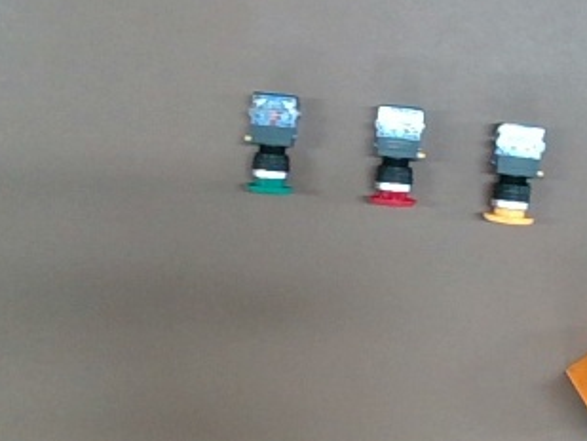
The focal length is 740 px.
Q: Report the depth value at the surface at (424, 432).
A: 62.7 cm
Q: For this image, determine the depth of the surface at (418, 134).
A: 55.2 cm
Q: Tell me the distance between the camera and the surface at (76, 42).
A: 60.5 cm
Q: Work out how far the surface at (223, 217) is from the camera's viewpoint.
A: 61.5 cm
Q: Give me the range from the camera to the surface at (401, 191).
A: 56.2 cm
Q: What's the depth of the surface at (346, 208) in this frame?
A: 60.0 cm
Q: What's the distance between the surface at (346, 208) and the surface at (424, 432)?
A: 20.7 cm
Q: Can you estimate how far the surface at (418, 134) is from the surface at (76, 42)?
A: 28.2 cm
